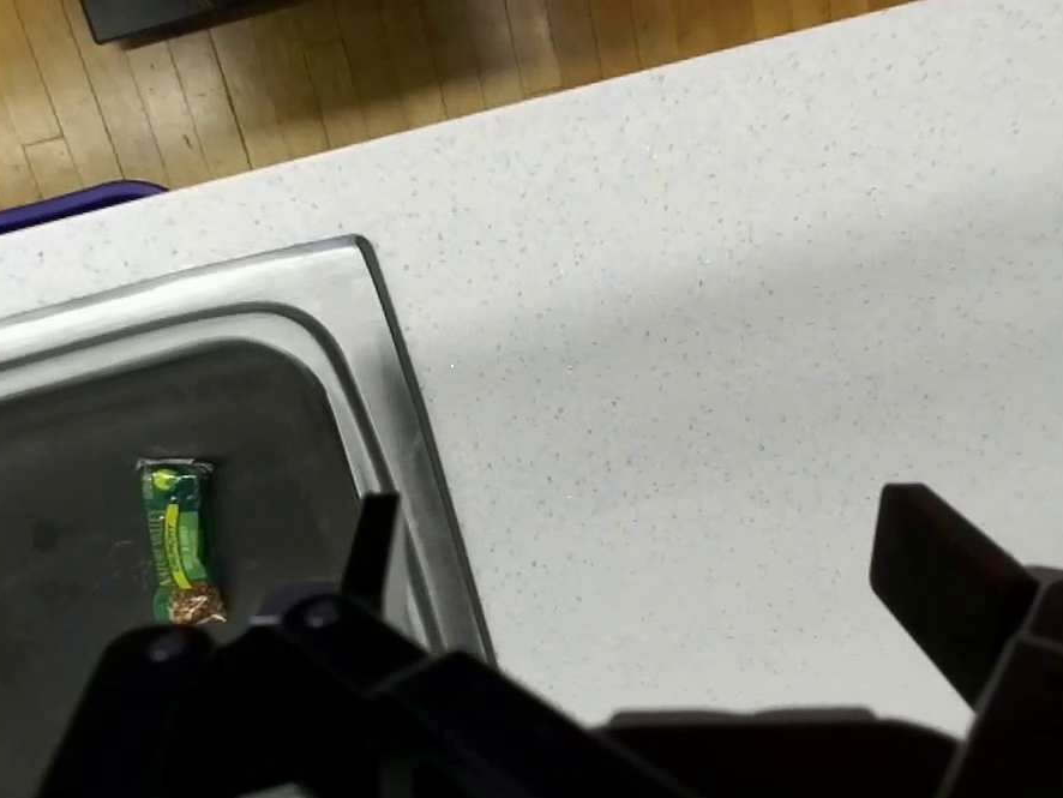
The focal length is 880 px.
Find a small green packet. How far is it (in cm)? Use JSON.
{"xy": [175, 478], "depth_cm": 59.3}
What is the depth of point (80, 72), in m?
1.19
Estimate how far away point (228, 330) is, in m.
0.47
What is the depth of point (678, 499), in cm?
52.4
